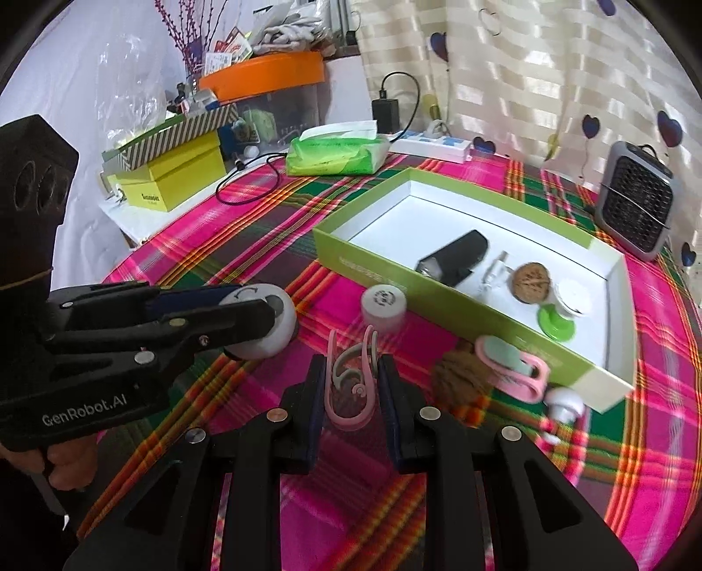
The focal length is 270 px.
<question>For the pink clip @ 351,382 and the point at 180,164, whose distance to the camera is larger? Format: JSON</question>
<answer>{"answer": "point at 180,164"}</answer>
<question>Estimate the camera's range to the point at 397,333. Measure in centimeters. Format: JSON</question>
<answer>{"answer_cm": 16.5}</answer>
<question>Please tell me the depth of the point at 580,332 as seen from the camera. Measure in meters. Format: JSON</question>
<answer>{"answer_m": 0.143}</answer>
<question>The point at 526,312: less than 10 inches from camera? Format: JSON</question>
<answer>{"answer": true}</answer>
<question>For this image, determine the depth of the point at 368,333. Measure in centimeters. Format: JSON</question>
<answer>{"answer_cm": 12.7}</answer>
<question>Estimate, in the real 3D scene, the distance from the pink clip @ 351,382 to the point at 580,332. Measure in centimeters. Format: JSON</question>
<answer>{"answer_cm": 17.2}</answer>
